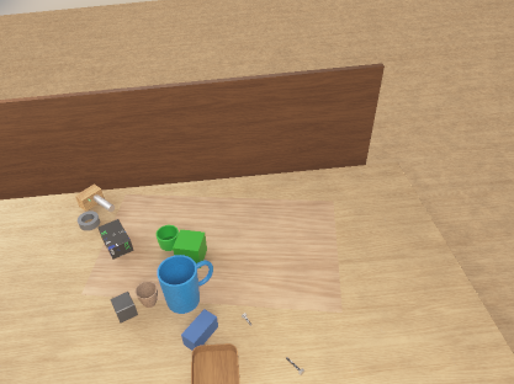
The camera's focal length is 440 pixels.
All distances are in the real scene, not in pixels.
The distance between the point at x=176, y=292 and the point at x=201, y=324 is 77 mm.
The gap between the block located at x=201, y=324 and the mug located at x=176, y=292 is 33 mm.
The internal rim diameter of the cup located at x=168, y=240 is 47 mm.
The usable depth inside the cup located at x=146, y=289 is 39 mm.
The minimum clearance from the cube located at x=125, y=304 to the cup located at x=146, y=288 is 10 mm.
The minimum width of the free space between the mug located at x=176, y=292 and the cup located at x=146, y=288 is 11 mm.
